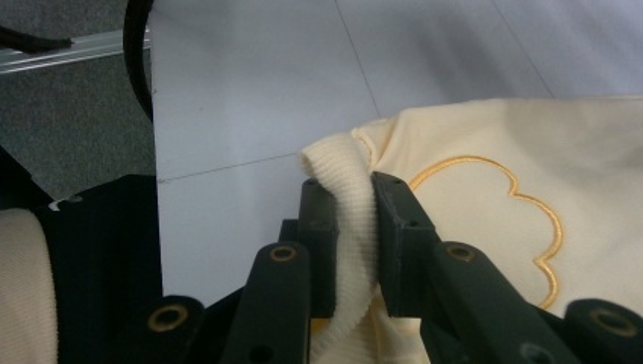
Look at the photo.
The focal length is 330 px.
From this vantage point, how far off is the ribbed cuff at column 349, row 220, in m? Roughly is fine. I'd say 0.09 m.
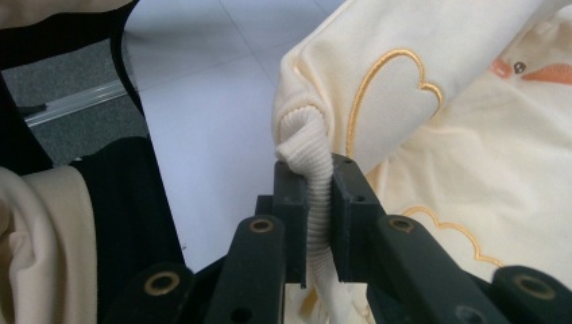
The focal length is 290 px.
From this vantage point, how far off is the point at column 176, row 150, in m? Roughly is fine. I'd say 0.22 m.
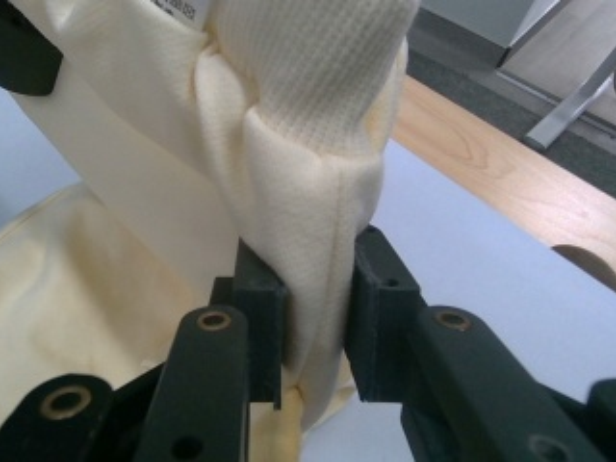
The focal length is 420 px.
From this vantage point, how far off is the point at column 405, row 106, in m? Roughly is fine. I'd say 0.35 m.
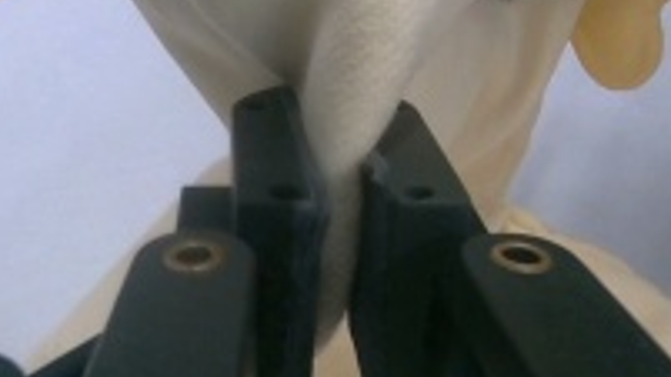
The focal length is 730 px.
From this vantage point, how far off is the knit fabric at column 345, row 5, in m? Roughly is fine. I'd say 0.10 m.
